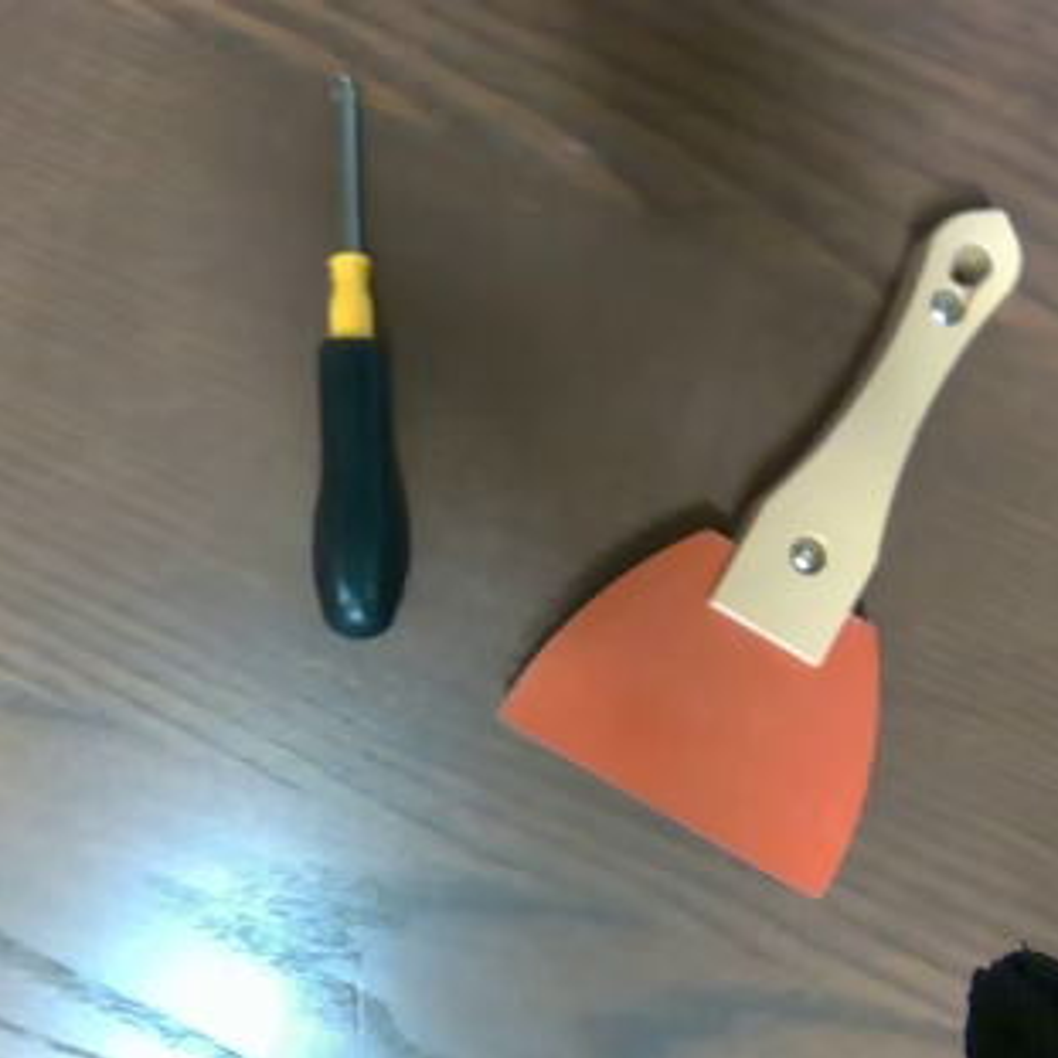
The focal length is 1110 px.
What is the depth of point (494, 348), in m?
0.298
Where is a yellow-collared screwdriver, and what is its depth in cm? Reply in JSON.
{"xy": [358, 522], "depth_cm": 27.8}
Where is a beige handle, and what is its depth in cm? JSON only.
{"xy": [807, 559], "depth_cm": 28.8}
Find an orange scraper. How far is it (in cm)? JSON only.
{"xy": [699, 685], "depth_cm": 28.6}
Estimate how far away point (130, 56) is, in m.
0.295
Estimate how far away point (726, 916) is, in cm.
30.1
